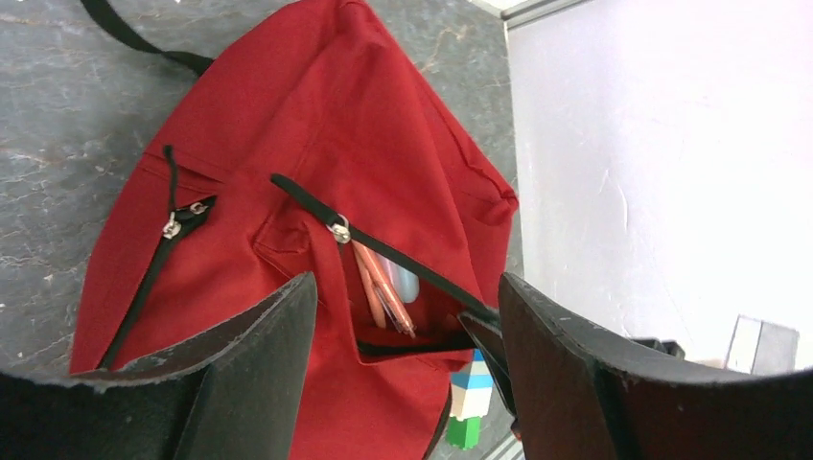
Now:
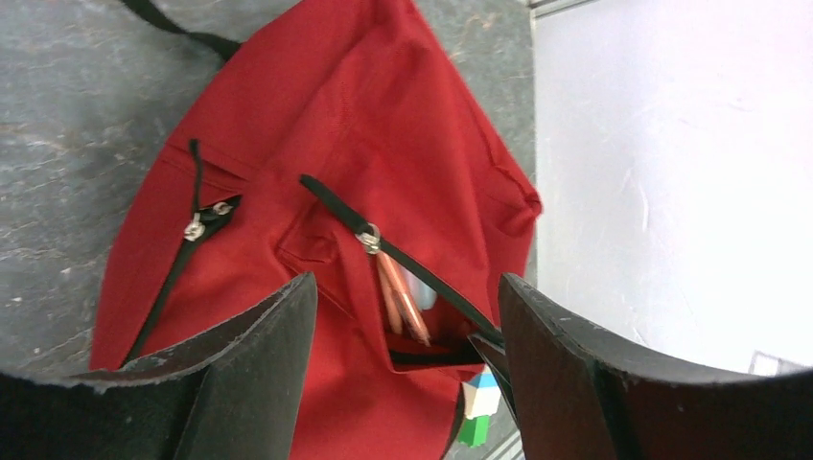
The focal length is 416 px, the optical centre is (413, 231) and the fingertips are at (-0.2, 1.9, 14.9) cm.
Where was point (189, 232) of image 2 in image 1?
[167, 230]
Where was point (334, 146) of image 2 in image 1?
[303, 147]
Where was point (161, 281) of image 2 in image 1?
[140, 279]
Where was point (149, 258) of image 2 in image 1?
[128, 259]
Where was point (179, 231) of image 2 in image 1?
[157, 231]
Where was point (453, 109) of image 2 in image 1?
[421, 111]
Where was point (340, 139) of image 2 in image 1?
[310, 141]
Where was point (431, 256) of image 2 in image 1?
[409, 243]
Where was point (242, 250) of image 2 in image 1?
[218, 246]
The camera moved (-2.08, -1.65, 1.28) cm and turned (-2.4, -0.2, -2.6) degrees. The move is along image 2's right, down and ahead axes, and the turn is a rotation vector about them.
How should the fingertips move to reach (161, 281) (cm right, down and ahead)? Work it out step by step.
Match in image 1: (140, 279)
Lens distortion: small
With the camera's turn undone = (140, 279) rotated by (2.4, 0.2, 2.6) degrees = (141, 249)
Disparity in y = 249 - 281 = -32 px
Pixels from centre = 249 - 231 = 18 px
Depth = (focal length * move down - pixels from centre * move ahead) / disparity = (416 * (-1.65) - 18 * 1.28) / (-32) = (-686.4 - 23.04) / (-32) = -709.44 / (-32) = 22.2 cm
Right of the camera: about -13.6 cm
Down from the camera: about 2.7 cm
From the fingertips = (right, down, depth) - fingertips = (-13.6, 2.7, 22.2) - (-0.2, 1.9, 14.9) = (-13.4, 0.8, 7.3) cm
Would the fingertips close on that exact spot? no
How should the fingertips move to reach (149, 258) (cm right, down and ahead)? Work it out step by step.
Match in image 1: (128, 259)
Lens distortion: small
With the camera's turn undone = (128, 259) rotated by (2.4, 0.2, 2.6) degrees = (130, 229)
Disparity in y = 229 - 258 = -29 px
Pixels from centre = 229 - 231 = -2 px
Depth = (focal length * move down - pixels from centre * move ahead) / disparity = (416 * (-1.65) - (-2) * 1.28) / (-29) = (-686.4 - (-2.56)) / (-29) = -683.84 / (-29) = 23.6 cm
Right of the camera: about -15.2 cm
Down from the camera: about 1.6 cm
From the fingertips = (right, down, depth) - fingertips = (-15.2, 1.6, 23.6) - (-0.2, 1.9, 14.9) = (-15.0, -0.3, 8.7) cm
Would the fingertips close on that exact spot? no
